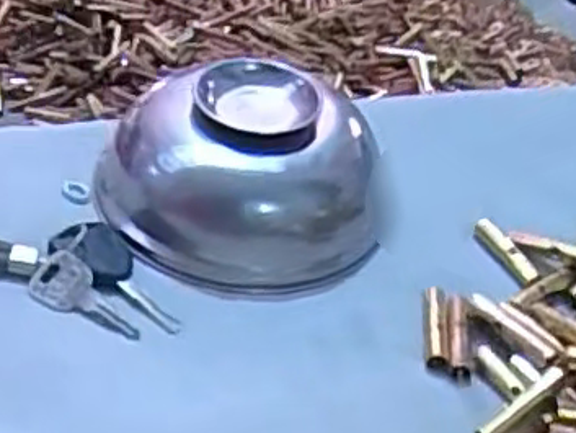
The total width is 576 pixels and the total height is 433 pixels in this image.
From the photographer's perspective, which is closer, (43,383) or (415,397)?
(43,383)

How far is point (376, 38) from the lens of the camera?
96.1 cm

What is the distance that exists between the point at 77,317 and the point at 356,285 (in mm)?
126

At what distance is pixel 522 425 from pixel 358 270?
0.10 metres

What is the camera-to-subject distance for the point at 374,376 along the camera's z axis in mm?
402

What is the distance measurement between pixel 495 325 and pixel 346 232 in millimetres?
81

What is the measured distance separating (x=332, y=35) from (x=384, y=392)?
0.61 m

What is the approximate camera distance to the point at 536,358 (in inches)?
16.28

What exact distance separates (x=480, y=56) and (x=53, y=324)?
75.4 centimetres

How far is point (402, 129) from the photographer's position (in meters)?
0.54

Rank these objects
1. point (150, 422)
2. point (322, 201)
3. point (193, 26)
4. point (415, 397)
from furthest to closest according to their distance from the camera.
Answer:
point (193, 26) → point (322, 201) → point (415, 397) → point (150, 422)

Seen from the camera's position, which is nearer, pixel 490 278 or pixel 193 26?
pixel 490 278

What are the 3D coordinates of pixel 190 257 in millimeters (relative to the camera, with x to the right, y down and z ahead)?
(-44, 18, 429)

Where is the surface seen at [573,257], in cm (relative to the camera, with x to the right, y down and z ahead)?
(13.6, 2.0, 46.9)

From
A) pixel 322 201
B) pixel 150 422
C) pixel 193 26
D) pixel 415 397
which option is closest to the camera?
pixel 150 422

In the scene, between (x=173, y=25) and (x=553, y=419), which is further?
(x=173, y=25)

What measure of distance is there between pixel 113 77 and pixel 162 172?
0.44 meters

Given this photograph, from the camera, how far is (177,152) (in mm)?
443

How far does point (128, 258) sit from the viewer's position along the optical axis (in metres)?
0.43

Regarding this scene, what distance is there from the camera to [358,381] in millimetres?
397

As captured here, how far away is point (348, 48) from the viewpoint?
0.94 m

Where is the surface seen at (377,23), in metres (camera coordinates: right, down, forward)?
(0.088, -0.190, 0.964)

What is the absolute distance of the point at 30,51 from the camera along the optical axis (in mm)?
879
